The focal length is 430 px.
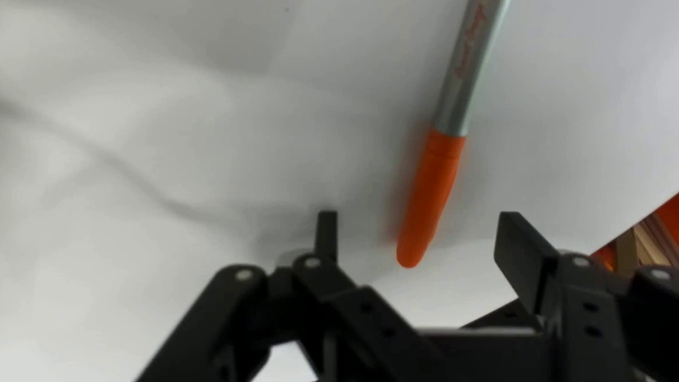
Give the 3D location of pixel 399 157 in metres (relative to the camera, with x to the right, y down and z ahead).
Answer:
(0.022, -0.012, 0.156)

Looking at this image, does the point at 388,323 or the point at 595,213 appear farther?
the point at 595,213

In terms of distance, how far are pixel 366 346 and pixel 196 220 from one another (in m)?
0.10

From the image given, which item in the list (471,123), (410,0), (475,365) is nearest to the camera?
(475,365)

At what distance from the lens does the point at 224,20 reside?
0.12 metres

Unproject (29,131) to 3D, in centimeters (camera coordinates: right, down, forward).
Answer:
(-9.6, -1.8, 13.1)

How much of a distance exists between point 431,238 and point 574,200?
0.212 feet

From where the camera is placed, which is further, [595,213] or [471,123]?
[595,213]

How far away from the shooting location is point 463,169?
0.536 ft

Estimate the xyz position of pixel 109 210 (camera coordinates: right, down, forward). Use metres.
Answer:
(-0.082, 0.007, 0.153)

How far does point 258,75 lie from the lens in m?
0.13

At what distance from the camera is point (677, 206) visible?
86.6 centimetres

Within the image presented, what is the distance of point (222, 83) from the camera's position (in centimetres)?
13.0

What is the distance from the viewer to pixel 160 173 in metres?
0.15

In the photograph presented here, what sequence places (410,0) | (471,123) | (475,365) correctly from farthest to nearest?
(471,123), (410,0), (475,365)

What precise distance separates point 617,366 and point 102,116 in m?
0.14

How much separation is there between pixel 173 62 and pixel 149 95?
1.4cm

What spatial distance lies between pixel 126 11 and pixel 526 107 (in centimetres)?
13.1

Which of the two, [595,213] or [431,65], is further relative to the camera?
[595,213]

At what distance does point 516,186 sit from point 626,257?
0.68 meters

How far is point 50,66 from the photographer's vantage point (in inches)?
4.74

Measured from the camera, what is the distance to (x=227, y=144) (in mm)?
143

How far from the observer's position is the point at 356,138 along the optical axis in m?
0.15
